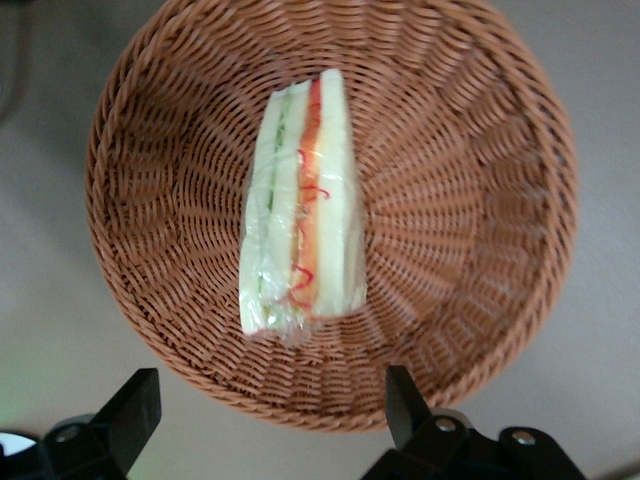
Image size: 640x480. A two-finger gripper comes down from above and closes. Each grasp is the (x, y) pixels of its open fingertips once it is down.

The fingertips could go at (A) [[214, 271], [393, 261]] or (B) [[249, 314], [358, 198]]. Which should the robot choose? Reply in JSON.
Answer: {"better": "A", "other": "slips"}

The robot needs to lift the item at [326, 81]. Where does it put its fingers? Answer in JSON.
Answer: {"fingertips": [[218, 259], [385, 242]]}

